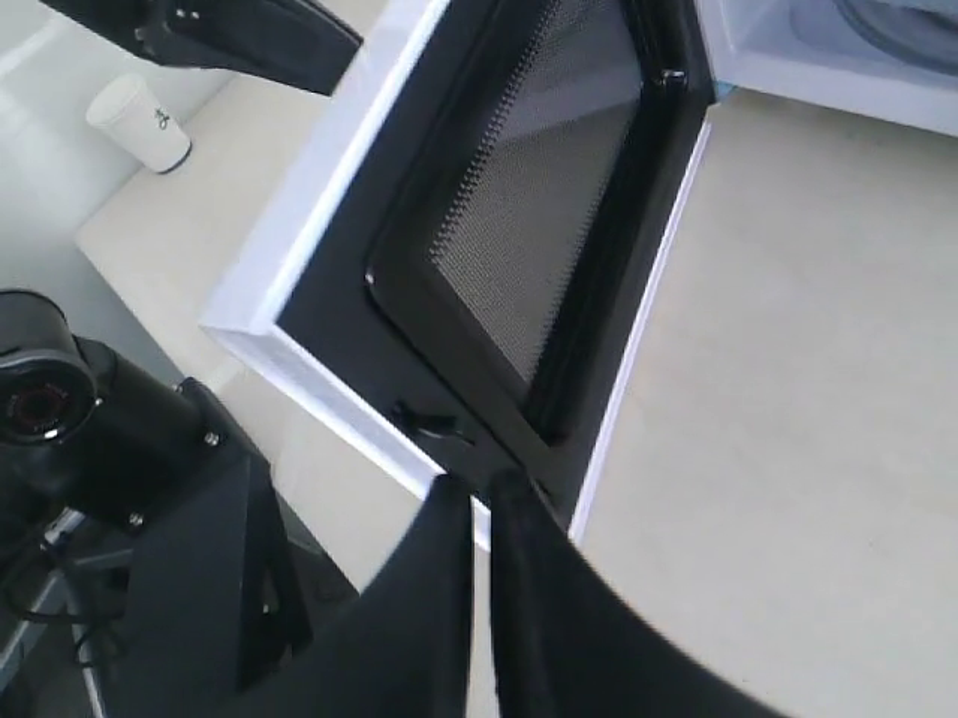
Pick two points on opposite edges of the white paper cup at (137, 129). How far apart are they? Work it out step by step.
Actual size: about 6.6 cm
Edges: (120, 147), (162, 105)
Size in the image = sqrt((162 - 120)^2 + (147 - 105)^2) = 59 px
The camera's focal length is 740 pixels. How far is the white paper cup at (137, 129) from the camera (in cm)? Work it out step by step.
Depth = focal length * actual size / size in the image = 740 * 6.6 / 59 = 82.8 cm
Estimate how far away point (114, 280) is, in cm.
77.3
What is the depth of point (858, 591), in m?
0.333
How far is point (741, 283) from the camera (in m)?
0.448
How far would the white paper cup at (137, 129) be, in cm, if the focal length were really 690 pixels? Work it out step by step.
Depth = focal length * actual size / size in the image = 690 * 6.6 / 59 = 77.2 cm
